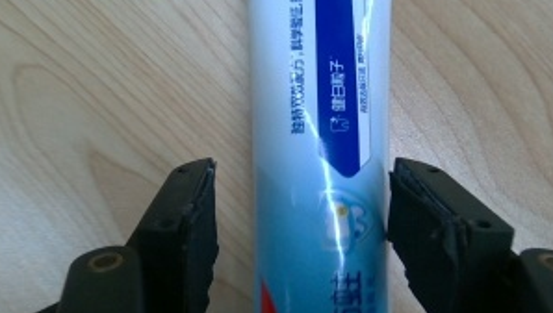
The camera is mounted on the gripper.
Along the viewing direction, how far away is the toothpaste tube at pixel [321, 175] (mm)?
Close to 110 mm.
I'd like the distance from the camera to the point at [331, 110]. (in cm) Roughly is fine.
I'd say 11 cm.
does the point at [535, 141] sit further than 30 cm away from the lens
No
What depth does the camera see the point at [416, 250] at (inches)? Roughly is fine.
It's about 3 in away.
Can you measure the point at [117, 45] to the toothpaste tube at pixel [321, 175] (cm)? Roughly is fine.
About 9 cm, straight-line.
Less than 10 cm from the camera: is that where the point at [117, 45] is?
No
